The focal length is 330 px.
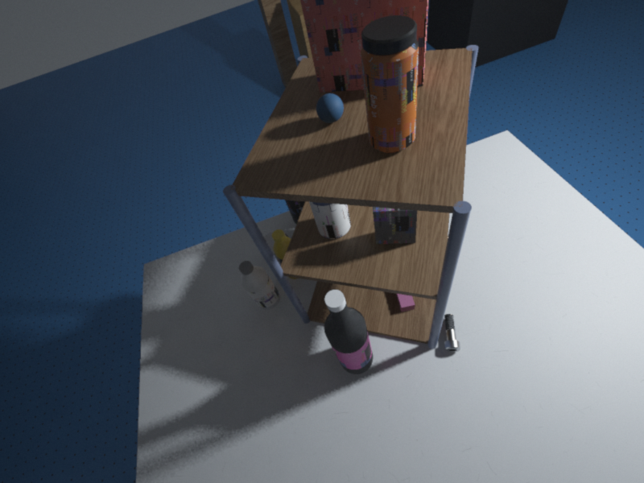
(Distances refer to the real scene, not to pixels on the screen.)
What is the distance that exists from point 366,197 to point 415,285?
235mm

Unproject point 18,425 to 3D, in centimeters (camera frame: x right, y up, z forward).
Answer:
(-139.7, -84.6, 154.0)

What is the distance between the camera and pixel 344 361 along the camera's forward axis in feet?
2.184

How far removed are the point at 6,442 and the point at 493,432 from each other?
2021mm

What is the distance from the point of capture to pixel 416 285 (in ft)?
1.859

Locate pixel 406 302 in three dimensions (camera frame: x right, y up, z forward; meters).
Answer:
(0.192, -0.139, 0.765)

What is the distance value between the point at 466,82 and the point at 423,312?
19.08 inches

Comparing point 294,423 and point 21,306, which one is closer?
point 294,423

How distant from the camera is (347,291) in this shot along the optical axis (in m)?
0.837

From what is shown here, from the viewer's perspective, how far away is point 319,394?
0.721m

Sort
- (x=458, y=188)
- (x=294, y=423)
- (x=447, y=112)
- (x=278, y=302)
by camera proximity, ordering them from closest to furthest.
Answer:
(x=458, y=188), (x=447, y=112), (x=294, y=423), (x=278, y=302)

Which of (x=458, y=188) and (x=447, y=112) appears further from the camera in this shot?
(x=447, y=112)

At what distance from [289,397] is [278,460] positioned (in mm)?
117

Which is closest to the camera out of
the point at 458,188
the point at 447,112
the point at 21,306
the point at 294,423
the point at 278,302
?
the point at 458,188

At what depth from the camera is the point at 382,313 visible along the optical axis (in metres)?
0.786

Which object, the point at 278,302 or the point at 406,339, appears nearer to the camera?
the point at 406,339

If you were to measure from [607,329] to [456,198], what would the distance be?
1.913 ft

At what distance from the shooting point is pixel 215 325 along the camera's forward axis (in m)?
0.866

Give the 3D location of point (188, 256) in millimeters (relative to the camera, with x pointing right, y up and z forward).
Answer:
(-406, -45, 1021)

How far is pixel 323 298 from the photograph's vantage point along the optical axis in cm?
83.9

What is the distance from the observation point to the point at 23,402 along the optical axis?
160.2cm

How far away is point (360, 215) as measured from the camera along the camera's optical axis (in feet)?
2.222

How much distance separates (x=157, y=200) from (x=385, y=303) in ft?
6.539
